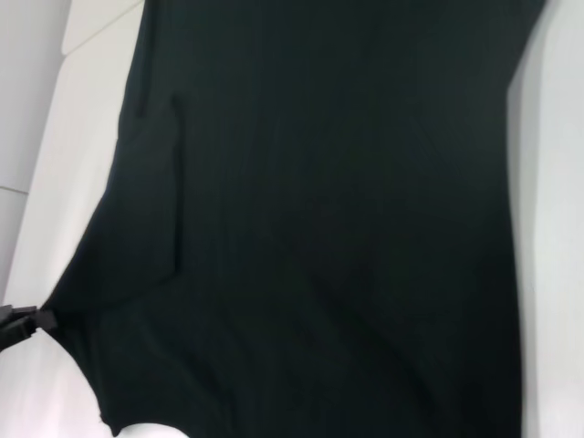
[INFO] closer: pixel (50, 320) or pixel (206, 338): pixel (206, 338)
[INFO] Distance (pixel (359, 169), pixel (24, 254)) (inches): 23.6
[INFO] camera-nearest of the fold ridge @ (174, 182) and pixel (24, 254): fold ridge @ (174, 182)
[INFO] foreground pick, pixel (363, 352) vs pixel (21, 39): pixel (363, 352)
